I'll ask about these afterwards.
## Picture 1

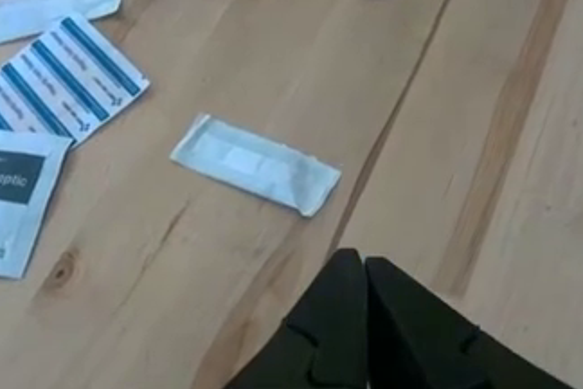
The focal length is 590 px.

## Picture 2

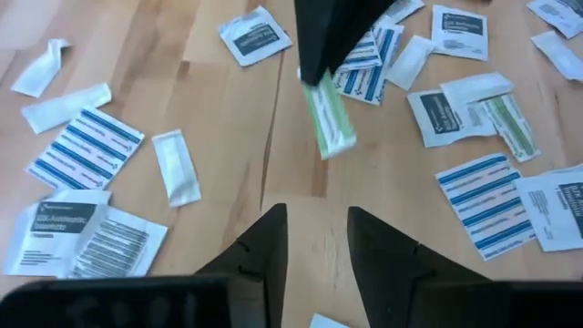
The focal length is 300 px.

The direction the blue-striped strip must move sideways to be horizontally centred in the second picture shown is right.
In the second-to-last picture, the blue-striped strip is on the left.
